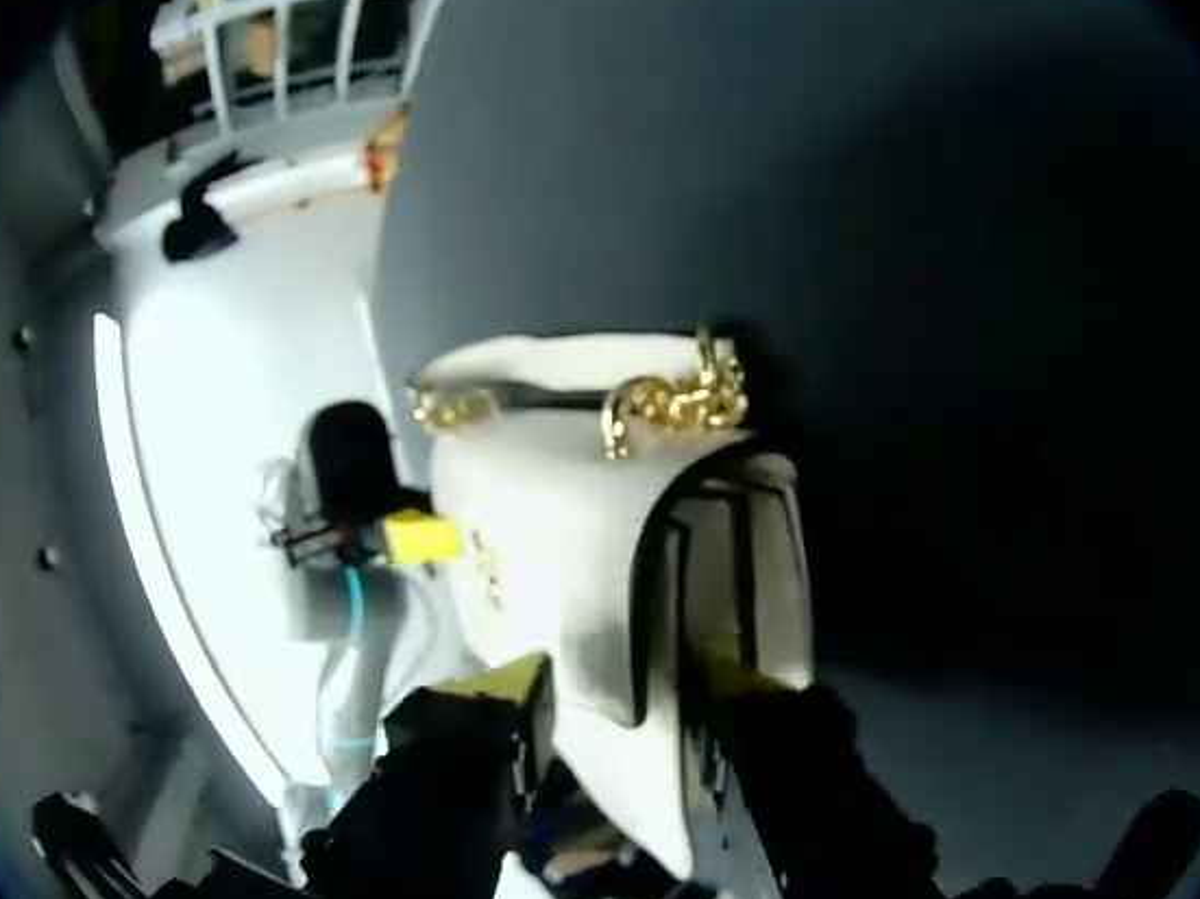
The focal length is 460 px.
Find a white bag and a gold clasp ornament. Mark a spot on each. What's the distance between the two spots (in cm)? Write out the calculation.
White bag: pixel (562, 525), depth ≈ 10.7 cm
Gold clasp ornament: pixel (704, 403), depth ≈ 10.2 cm
Gap in the image plane ≈ 4.3 cm
Depth gap = 10.7 − 10.2 = 0.5 cm
Distance = √(gap in the image plane² + depth gap²) = √(4.3² + 0.5²) = 4.3 cm
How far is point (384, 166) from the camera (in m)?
2.247
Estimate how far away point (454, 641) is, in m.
2.663
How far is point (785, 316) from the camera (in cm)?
9.1
